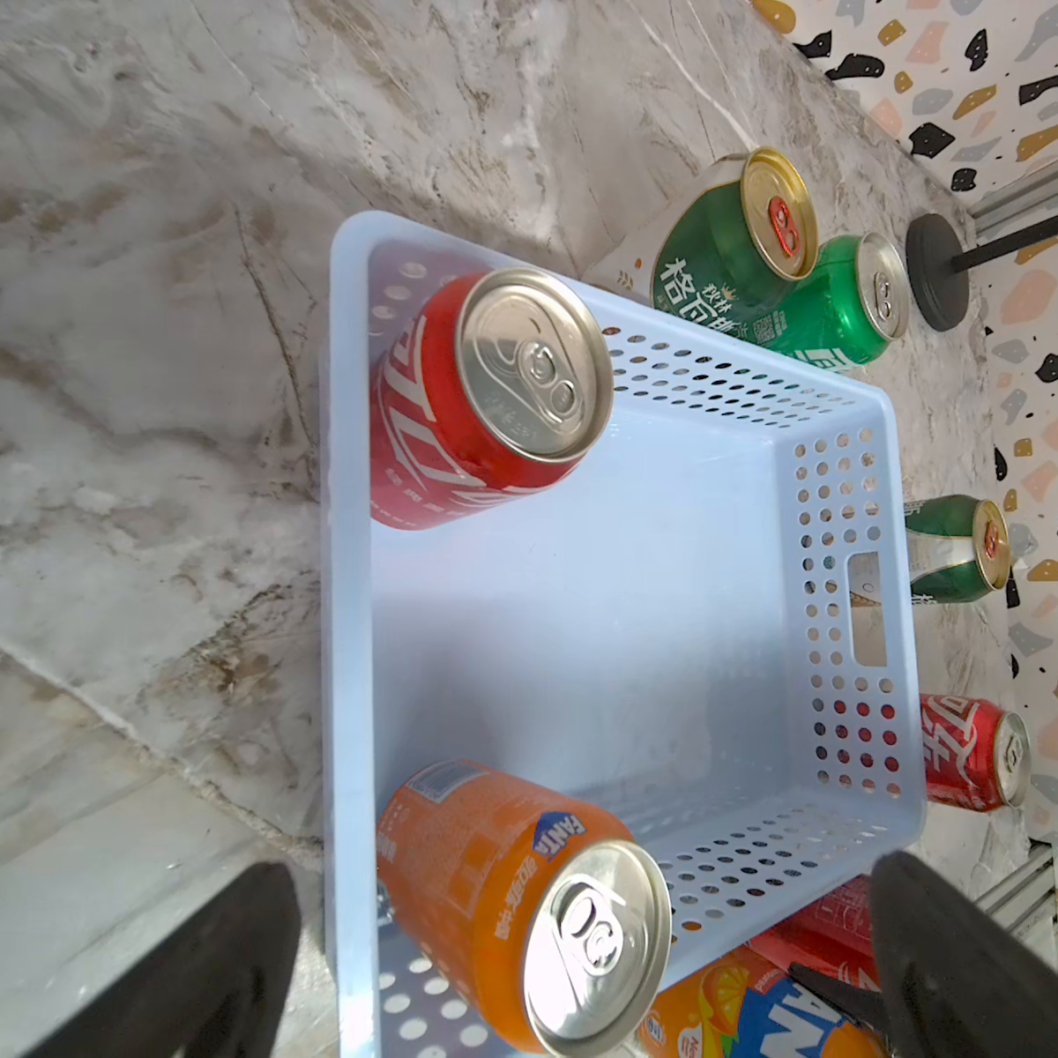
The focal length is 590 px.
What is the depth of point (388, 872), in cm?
22.0
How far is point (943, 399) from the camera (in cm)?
62.3
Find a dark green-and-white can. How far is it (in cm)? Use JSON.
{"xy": [958, 534], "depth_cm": 35.7}
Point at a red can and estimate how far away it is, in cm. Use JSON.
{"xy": [495, 383], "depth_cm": 16.6}
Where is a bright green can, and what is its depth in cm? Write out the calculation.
Location: (841, 317)
Edges: (792, 356), (900, 254)
Size in pixels = sqrt((900 - 792)^2 + (356 - 254)^2) = 149 px
True size: about 7.8 cm
Depth = focal length * true size / size in pixels = 590 * 7.8 / 149 = 30.9 cm
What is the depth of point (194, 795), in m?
0.210
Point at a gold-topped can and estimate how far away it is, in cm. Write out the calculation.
Location: (729, 248)
Edges: (672, 202), (766, 312)
Size in pixels = sqrt((766 - 672)^2 + (312 - 202)^2) = 145 px
True size: about 6.2 cm
Depth = focal length * true size / size in pixels = 590 * 6.2 / 145 = 25.2 cm
